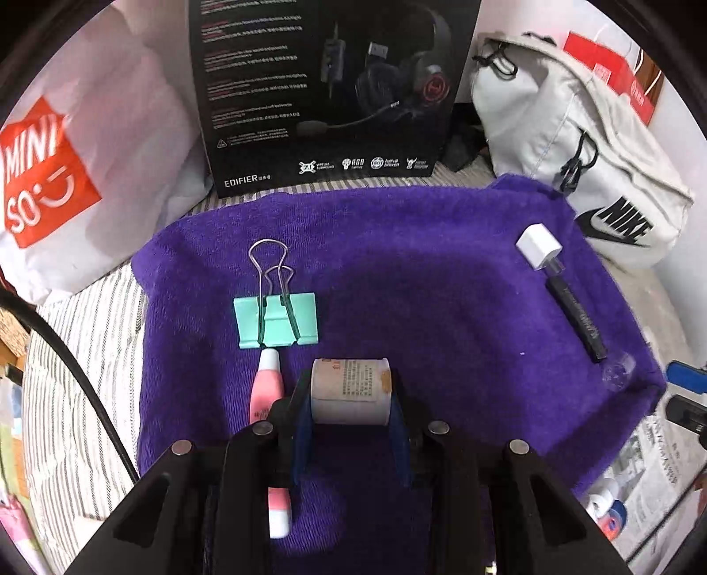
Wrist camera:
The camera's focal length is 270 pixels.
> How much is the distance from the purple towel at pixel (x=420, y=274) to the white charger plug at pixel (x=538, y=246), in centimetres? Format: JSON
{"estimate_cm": 10.8}
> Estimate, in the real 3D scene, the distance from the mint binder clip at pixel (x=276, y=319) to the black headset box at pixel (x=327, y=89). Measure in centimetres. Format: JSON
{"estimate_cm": 16.6}
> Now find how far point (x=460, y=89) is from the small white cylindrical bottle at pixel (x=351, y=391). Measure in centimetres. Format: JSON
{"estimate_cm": 34.3}
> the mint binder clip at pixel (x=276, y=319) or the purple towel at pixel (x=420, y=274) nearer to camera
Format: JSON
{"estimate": "mint binder clip"}
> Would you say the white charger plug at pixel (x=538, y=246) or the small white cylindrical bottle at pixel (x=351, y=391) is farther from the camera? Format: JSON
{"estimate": "white charger plug"}
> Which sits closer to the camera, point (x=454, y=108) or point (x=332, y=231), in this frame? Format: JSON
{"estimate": "point (x=332, y=231)"}
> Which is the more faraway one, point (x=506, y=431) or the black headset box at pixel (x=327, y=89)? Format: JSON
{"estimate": "black headset box at pixel (x=327, y=89)"}
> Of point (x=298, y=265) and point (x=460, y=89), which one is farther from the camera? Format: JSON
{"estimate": "point (x=460, y=89)"}
